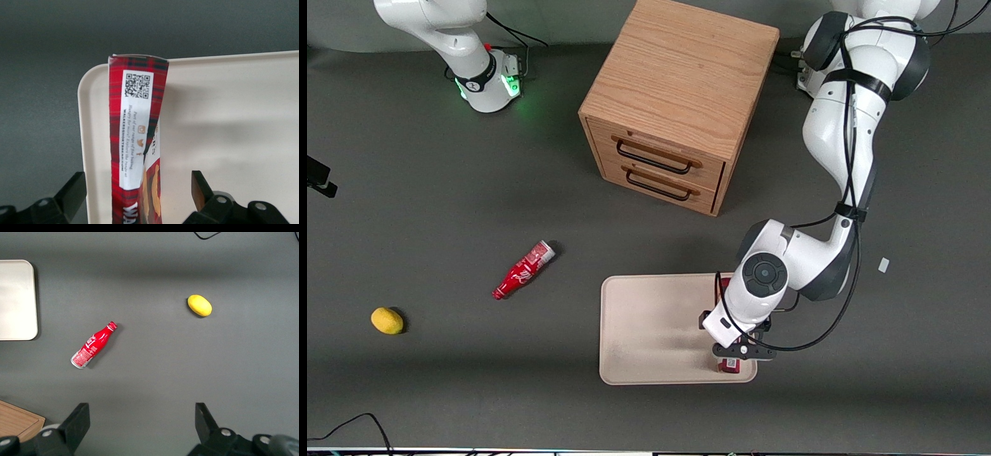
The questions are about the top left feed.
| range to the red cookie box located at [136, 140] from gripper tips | 0.073m. |
